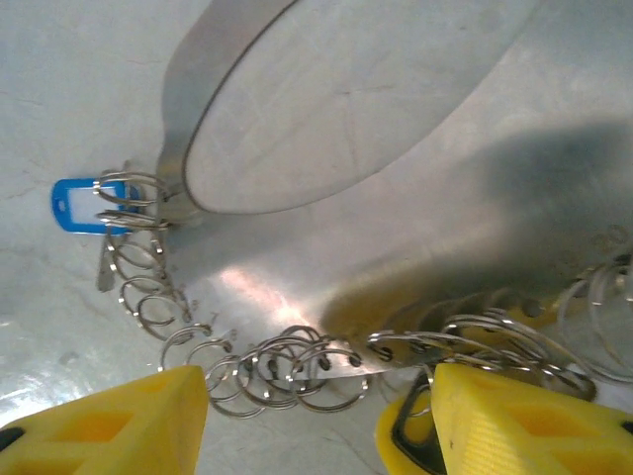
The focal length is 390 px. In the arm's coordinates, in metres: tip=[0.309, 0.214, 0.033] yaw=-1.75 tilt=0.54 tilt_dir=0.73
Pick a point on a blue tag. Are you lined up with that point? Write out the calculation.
Blue tag: pixel (75, 203)
Going straight down, the gripper lands at: (350, 349)
Offset right in the image ≈ -0.118 m
Offset up in the image ≈ 0.043 m
Image right, in the arm's axes = (cos(yaw), sin(yaw)) = (cos(-1.75), sin(-1.75)) = (-0.178, -0.984)
Image up, in the arm's axes = (-sin(yaw), cos(yaw)) = (0.984, -0.178)
Move = offset right × image right + offset up × image up = -0.118 × (-0.178, -0.984) + 0.043 × (0.984, -0.178) = (0.063, 0.108) m
Goal = tip + move = (0.309, 0.214) + (0.063, 0.108) = (0.372, 0.322) m
Distance to move = √(0.063² + 0.108²) = 0.125 m
Lined up (within 0.02 m)? 0.125 ≥ 0.02, so no
